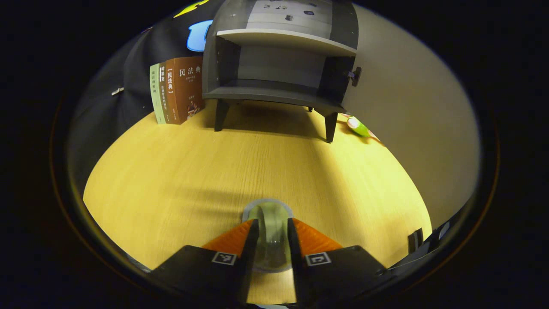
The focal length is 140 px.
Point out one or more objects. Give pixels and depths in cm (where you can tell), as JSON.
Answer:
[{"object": "clear round roll", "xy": [269, 210]}, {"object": "toy", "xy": [358, 125], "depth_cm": 39.9}, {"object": "grey cabinet", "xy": [274, 92], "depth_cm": 28.0}, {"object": "wooden table", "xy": [193, 171], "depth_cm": 23.6}]

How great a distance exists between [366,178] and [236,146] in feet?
1.081

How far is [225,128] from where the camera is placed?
36.4 centimetres

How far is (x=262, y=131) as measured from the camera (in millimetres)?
373

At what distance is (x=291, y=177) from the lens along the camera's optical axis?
10.14 inches

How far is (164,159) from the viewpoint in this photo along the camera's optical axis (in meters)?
0.247

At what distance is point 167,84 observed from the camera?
27.1 cm

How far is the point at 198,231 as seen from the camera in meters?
0.151

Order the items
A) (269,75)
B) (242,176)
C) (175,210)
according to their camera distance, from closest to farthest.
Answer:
(175,210) → (242,176) → (269,75)

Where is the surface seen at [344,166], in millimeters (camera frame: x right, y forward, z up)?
(173, 301, -28)

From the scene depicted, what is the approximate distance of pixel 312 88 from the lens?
413 millimetres

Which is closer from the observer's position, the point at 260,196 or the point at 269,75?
the point at 260,196

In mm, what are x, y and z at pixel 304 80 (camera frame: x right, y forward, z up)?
(119, 431, 321)

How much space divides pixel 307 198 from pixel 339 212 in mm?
67

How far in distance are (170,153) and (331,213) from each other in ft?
1.221

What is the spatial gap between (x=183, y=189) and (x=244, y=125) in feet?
0.848

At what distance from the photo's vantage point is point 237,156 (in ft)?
0.931

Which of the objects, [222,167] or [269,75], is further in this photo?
[269,75]
